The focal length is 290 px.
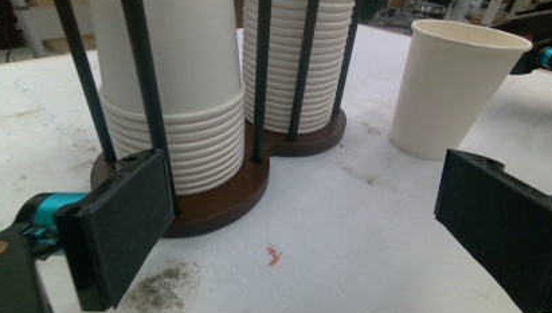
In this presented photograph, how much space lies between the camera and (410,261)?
0.153 meters

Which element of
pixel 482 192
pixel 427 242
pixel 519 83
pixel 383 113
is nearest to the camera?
pixel 482 192

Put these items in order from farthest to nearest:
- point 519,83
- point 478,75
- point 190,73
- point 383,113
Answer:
point 519,83
point 383,113
point 478,75
point 190,73

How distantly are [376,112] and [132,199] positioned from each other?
0.882 ft

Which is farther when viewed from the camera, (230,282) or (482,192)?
(230,282)

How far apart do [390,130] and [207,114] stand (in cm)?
18.0

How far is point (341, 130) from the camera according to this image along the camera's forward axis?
23.8cm

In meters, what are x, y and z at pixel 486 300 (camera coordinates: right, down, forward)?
(0.101, 0.069, 0.138)

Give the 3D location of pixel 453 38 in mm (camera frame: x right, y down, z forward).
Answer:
(143, -95, 232)

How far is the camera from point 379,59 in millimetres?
451

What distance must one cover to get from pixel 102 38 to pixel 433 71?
0.646ft

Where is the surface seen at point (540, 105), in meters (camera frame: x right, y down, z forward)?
(0.325, -0.063, 0.354)

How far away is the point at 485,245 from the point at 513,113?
335mm

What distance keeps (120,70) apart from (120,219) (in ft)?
0.284

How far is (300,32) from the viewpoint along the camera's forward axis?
0.180 m

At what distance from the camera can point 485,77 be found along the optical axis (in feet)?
0.616

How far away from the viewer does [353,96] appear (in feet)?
1.068

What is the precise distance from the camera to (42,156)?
19.6 centimetres

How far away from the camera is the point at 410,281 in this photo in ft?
0.469

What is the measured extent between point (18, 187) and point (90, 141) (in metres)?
0.054

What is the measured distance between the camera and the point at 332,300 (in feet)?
0.433

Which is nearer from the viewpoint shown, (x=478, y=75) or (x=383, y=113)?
(x=478, y=75)

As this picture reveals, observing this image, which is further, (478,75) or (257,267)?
(478,75)
